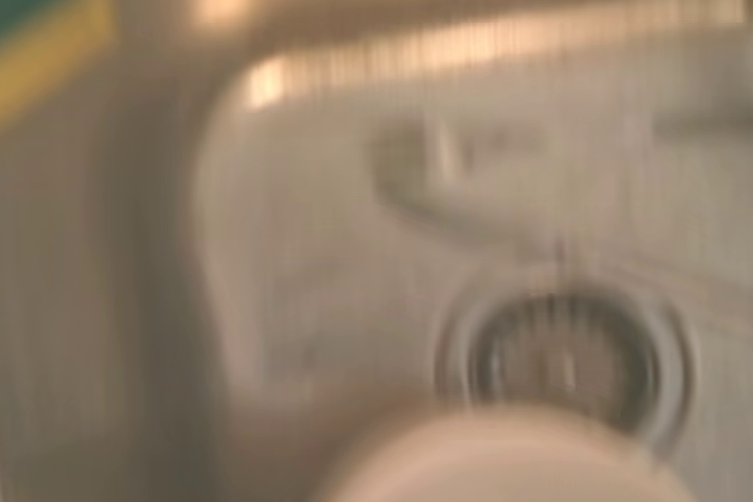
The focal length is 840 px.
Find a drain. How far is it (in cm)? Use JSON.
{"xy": [577, 353], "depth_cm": 38.8}
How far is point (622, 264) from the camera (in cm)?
39.2
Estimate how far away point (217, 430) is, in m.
0.375
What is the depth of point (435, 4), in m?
0.390
